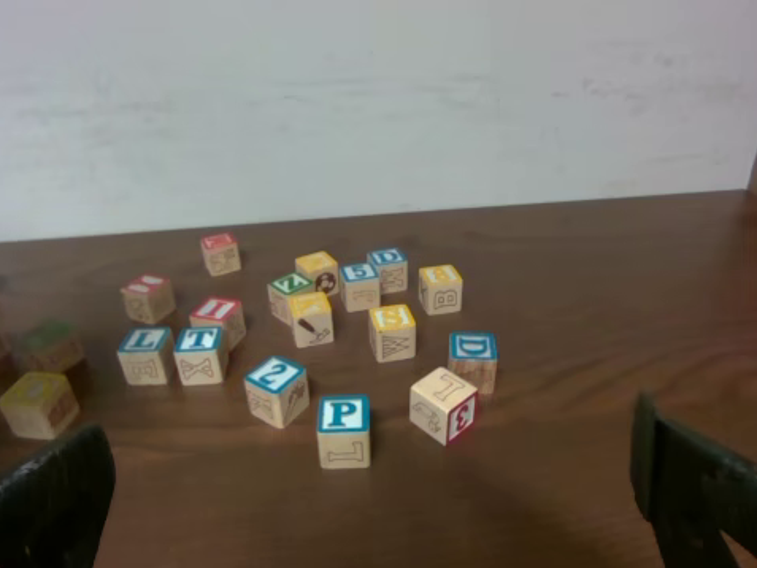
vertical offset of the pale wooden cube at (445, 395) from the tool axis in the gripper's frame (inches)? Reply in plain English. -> In the gripper's own frame, the vertical correction needed to align with the pale wooden cube at (445, 395) is 4.7 inches down.
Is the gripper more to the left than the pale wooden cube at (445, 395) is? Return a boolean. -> True
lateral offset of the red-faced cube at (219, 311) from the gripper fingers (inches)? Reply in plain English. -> The side offset from the fingertips to the red-faced cube at (219, 311) works out to 4.6 inches to the left.
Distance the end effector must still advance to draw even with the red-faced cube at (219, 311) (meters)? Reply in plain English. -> Projected onto the approach axis, the distance from the fingertips to the red-faced cube at (219, 311) comes to 0.279 meters.
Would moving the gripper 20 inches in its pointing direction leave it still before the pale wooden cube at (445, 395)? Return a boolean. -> False
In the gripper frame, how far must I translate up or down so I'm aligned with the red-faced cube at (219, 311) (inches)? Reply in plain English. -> The TCP, moving up or down in the gripper's frame to center on the red-faced cube at (219, 311), needs to go 4.5 inches down.
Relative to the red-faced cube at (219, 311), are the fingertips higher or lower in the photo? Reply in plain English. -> In the photo, the fingertips appear lower than the red-faced cube at (219, 311).
